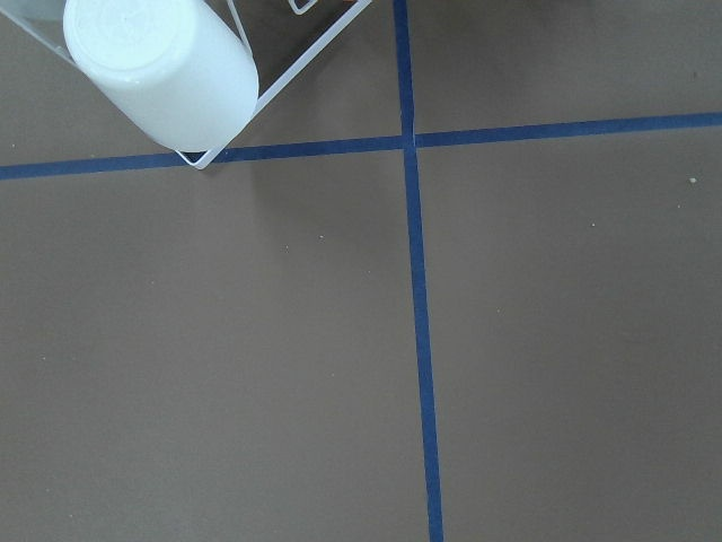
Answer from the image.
How far are the spot at pixel (326, 64) and the spot at pixel (213, 364) from each other?
[a] 9 inches
[b] 5 inches
a
Now find how far the spot at pixel (200, 181) is from the spot at pixel (446, 164).
[a] 7 inches
[b] 14 inches
a
Find the distance between the spot at pixel (213, 364) and the camera.
[a] 8 inches
[b] 15 inches
b
How far does the spot at pixel (200, 181) lie from the point of view of this shot?
[a] 5 inches
[b] 15 inches
[c] 8 inches
[d] 3 inches
b
How far does the spot at pixel (326, 64) lie from the point of view of this shot?
[a] 15 inches
[b] 7 inches
a
